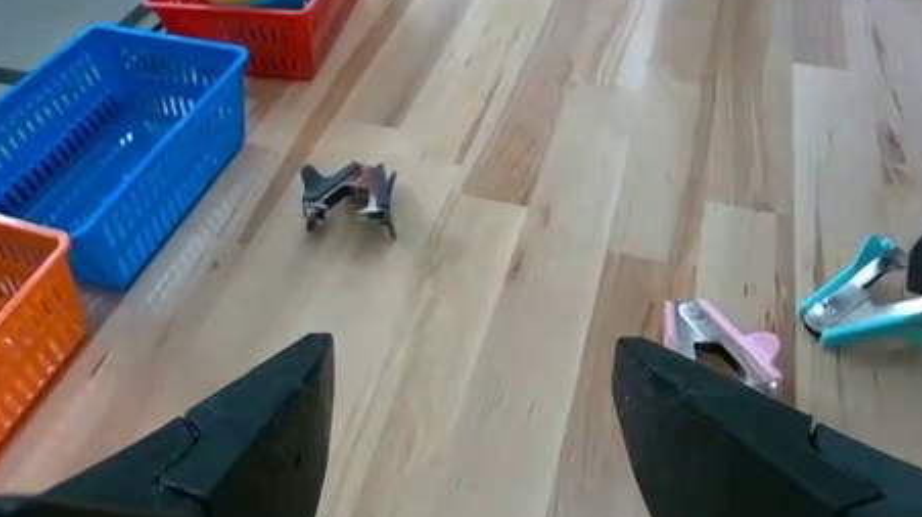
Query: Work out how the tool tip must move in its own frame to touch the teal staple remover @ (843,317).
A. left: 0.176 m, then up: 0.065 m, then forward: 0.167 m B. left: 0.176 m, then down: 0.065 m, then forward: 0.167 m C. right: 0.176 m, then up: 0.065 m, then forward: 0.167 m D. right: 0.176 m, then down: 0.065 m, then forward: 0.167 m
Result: D
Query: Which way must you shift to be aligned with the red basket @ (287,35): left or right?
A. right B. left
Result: B
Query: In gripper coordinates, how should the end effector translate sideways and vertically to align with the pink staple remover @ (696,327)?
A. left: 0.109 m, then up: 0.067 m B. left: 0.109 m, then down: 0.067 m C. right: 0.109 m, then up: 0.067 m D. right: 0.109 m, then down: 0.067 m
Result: D
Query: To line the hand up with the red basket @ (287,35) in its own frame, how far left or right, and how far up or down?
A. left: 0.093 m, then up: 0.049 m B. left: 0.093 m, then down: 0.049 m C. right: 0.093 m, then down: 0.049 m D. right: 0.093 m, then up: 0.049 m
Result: A
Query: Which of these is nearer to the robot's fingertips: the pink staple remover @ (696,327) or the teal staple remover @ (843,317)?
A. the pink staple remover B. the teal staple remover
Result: A
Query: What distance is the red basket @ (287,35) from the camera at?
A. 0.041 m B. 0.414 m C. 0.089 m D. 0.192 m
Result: B
